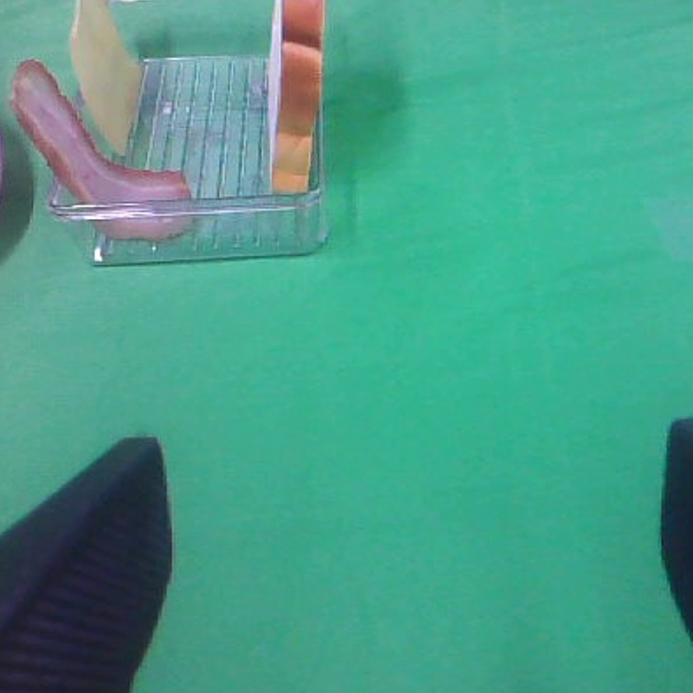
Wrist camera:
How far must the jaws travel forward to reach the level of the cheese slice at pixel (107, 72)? about 41.4 cm
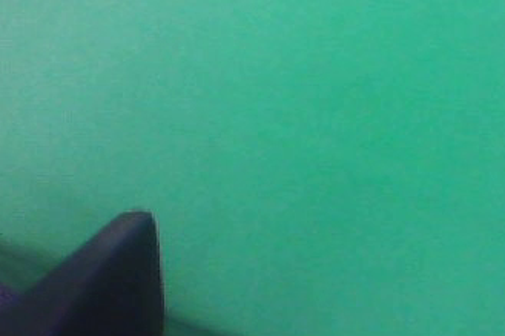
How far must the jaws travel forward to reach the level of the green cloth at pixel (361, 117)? about 24.6 cm
